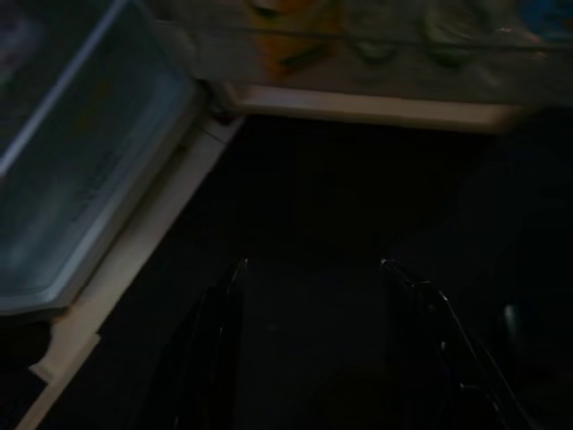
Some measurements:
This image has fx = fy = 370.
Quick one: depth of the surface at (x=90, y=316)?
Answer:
0.65 m, roughly.
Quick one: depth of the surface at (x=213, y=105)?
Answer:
0.68 m, roughly.
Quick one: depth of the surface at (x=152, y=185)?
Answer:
0.69 m, roughly.
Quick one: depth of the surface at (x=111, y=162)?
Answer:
0.59 m, roughly.
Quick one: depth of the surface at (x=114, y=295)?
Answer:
0.66 m, roughly.
